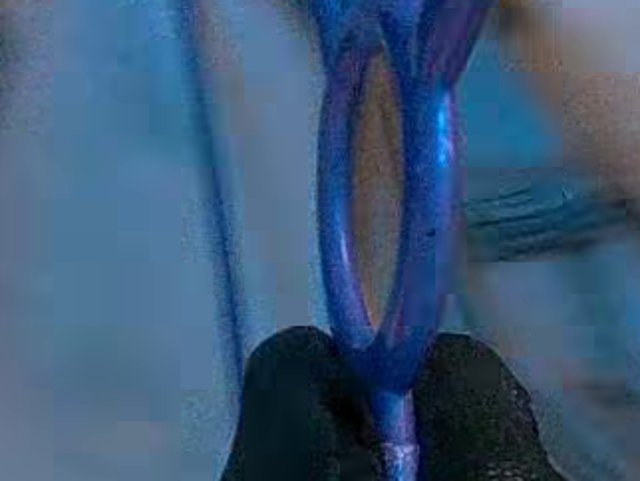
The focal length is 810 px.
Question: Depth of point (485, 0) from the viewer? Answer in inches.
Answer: 2.5 inches or so.

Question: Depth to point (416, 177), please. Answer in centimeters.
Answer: Somewhere near 7.1 centimeters.

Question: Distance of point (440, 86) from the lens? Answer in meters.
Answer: I'd say 0.069 meters.

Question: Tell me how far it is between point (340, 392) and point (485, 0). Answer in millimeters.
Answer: Just about 37 millimeters.

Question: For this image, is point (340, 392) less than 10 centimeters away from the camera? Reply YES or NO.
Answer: YES

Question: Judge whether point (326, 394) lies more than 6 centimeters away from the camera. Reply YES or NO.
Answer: YES

